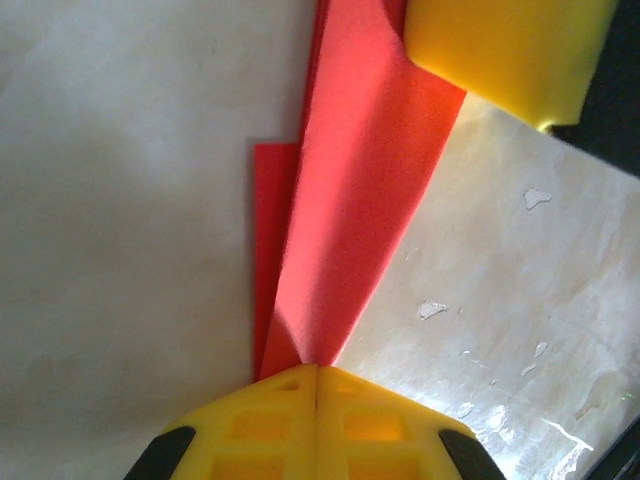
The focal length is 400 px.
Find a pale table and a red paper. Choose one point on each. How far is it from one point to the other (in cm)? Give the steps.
Pale table: at (121, 221), depth ≈ 6.2 cm
Red paper: at (350, 200), depth ≈ 8.2 cm
Difference in the image plane ≈ 3.8 cm
Depth difference = 8.2 − 6.2 = 2.0 cm
Straight-line distance = √(difference in the image plane² + depth difference²) = √(3.8² + 2.0²) = 4.3 cm
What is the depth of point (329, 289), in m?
0.086
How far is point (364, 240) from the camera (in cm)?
8.8
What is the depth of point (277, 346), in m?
0.084
